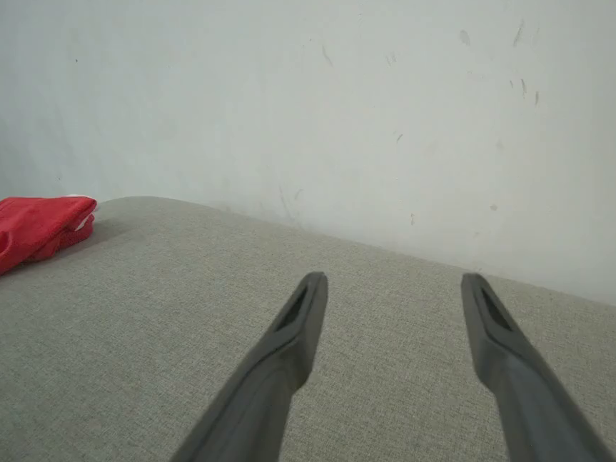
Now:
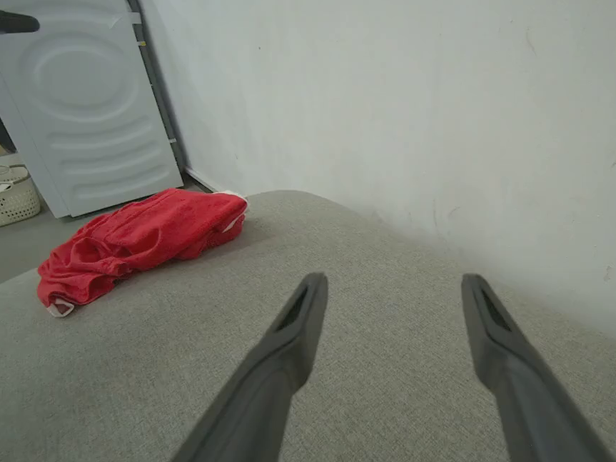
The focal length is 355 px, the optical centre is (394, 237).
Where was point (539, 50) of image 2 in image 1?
[335, 60]
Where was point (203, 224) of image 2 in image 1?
[54, 224]
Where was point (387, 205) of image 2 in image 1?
[239, 198]
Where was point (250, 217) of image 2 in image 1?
[98, 219]
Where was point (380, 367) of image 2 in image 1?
[245, 292]
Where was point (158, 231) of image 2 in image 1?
[7, 234]
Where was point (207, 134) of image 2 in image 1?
[14, 157]
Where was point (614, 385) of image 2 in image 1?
[407, 273]
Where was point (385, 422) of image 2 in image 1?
[252, 318]
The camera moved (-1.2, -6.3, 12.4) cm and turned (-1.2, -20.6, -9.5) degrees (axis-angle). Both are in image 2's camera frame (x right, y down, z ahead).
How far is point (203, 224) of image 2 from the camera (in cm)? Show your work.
Match in image 1: (54, 224)
Lens distortion: too large to triangulate
Depth by eye: about 39.2 cm
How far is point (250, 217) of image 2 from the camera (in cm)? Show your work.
Match in image 1: (98, 219)
Lens distortion: small
With the camera's turn undone = (98, 219) rotated by (1.2, 20.6, 9.5) degrees = (275, 185)
Disparity in y = 185 - 217 = -32 px
Pixels from centre = 185 - 237 = -52 px
Depth = (focal length * move down - pixels from centre * move ahead) / disparity = (355 * (-6.3) - (-52) * 12.4) / (-32) = (-2236.5 - (-644.8)) / (-32) = -1591.7 / (-32) = 49.7 cm
